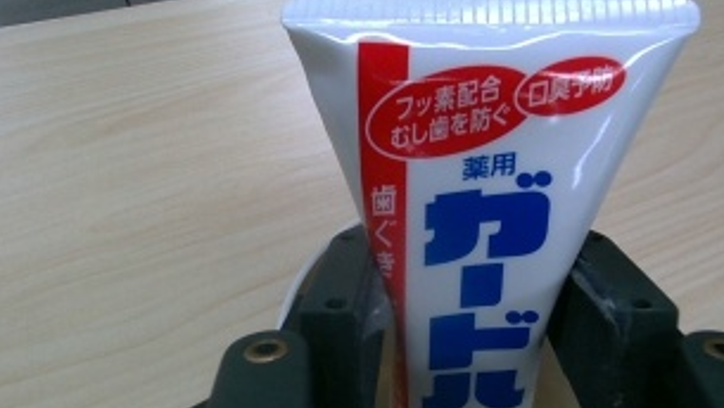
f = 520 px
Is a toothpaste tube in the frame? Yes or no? Yes.
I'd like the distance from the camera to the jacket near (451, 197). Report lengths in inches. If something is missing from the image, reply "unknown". unknown
